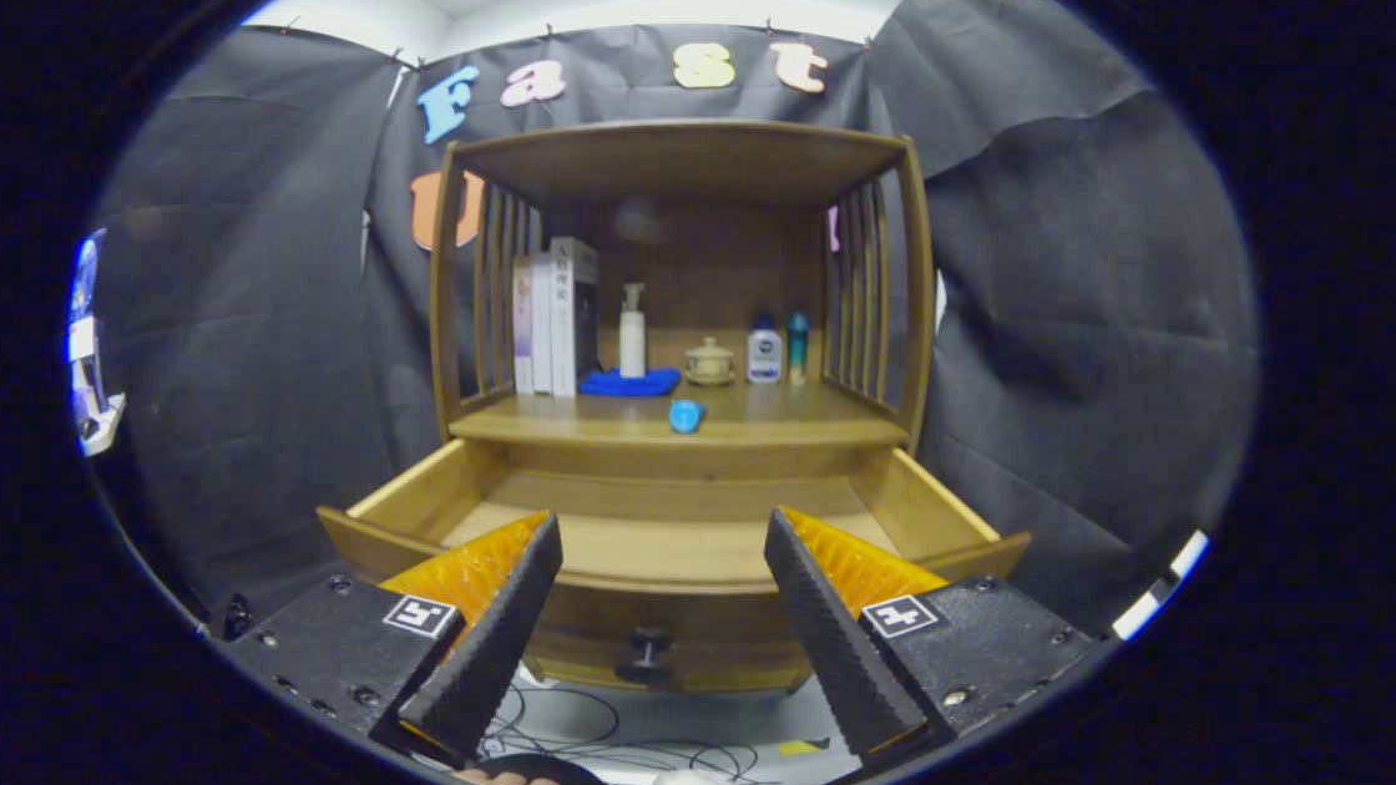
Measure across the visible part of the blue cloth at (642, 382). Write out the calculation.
True size ≈ 14.6 cm
Edges: (583, 382), (678, 382)
Size in the image = 678 − 583 = 95 px
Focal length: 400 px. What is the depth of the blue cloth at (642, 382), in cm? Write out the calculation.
Depth = focal length × true size ÷ size in the image = 400 × 14.6 ÷ 95 = 61.5 cm
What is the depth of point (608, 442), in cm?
39.5
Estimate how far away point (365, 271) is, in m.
0.935
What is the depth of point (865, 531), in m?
0.354
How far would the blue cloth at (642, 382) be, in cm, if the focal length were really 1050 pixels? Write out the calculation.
Depth = focal length × true size ÷ size in the image = 1050 × 14.6 ÷ 95 = 161.4 cm
